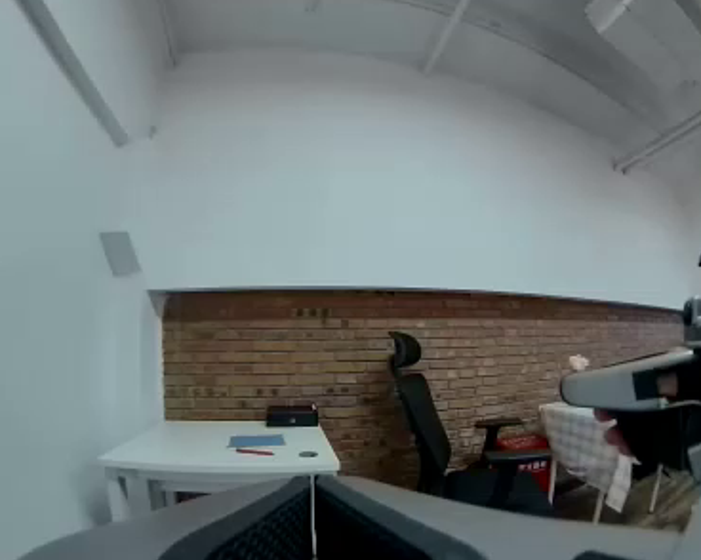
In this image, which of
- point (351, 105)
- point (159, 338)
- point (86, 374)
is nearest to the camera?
point (86, 374)

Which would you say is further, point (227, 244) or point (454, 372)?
point (454, 372)

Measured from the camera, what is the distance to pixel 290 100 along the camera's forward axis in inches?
63.77

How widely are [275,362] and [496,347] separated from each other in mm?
1327

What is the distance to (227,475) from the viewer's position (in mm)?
689

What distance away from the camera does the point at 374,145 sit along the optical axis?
1.657 meters

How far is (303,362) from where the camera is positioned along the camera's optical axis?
1.408 m

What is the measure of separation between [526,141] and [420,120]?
0.921 meters

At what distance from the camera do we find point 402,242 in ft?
5.060

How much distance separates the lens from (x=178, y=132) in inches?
55.55

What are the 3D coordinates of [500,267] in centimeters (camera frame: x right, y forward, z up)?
(88.2, 166.4, 9.2)

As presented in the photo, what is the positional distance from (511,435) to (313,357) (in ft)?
4.416

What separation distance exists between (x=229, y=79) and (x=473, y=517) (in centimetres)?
216.4

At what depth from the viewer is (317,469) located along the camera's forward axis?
2.465 ft

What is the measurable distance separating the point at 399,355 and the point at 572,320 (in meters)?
1.552

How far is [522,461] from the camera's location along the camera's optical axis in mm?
807

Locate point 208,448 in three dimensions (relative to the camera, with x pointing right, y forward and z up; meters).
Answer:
(-0.495, 0.824, -0.587)

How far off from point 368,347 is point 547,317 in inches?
52.85

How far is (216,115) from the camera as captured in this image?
1489 millimetres

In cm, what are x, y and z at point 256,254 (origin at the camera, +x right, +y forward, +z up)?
(-44.6, 134.5, 13.2)

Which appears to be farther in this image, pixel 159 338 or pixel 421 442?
pixel 159 338

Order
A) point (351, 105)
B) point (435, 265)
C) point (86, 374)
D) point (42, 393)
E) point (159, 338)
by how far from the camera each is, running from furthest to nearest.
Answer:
point (351, 105)
point (435, 265)
point (159, 338)
point (86, 374)
point (42, 393)

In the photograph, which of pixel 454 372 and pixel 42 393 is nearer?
pixel 42 393
